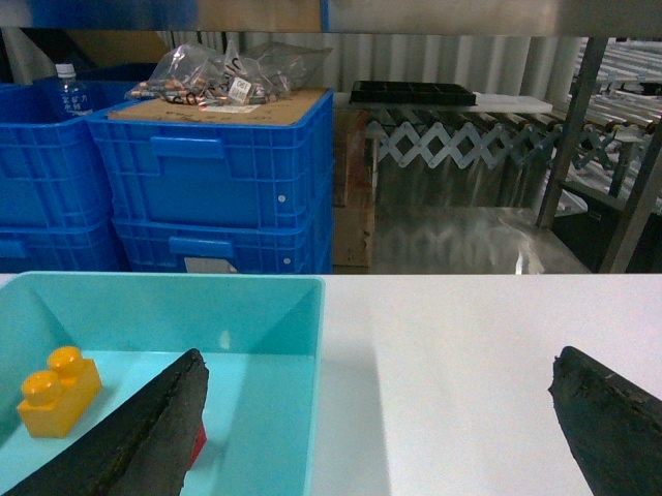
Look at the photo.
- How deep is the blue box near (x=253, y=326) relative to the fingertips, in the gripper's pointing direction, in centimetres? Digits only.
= 27.1
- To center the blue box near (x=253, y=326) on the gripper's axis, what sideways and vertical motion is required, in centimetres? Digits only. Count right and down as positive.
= -10.2, 21.5
